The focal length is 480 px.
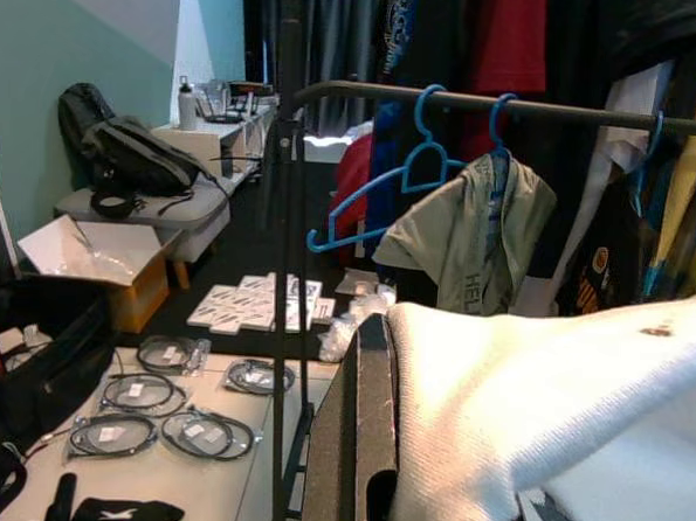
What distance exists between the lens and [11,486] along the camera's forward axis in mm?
1005

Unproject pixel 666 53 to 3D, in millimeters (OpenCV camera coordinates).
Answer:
(391, -255, 571)

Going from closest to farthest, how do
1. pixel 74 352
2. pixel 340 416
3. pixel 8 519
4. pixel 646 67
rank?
pixel 340 416 < pixel 646 67 < pixel 8 519 < pixel 74 352

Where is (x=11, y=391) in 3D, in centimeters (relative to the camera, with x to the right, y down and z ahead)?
(-71.7, 28.1, 102.5)

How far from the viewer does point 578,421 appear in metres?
0.062

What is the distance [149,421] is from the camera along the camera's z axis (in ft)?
3.888

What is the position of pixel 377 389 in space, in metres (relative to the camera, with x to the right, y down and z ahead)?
(0.005, 0.021, 0.076)

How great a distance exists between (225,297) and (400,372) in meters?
1.671

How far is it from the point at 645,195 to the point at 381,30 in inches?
17.24

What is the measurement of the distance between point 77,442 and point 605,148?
123.4cm

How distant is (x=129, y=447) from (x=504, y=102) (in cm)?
109.0

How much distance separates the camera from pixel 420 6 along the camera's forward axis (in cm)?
60.9

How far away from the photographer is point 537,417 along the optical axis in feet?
0.206

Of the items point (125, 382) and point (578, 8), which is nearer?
point (578, 8)

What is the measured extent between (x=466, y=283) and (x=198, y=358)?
1.023m

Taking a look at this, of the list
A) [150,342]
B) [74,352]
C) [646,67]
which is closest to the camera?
[646,67]

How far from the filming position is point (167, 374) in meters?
1.345

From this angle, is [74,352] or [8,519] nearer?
[8,519]

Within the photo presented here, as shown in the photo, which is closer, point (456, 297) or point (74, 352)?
point (456, 297)

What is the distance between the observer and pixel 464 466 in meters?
0.060

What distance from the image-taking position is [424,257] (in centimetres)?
56.8

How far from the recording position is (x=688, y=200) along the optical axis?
63.2 centimetres

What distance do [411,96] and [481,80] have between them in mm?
122
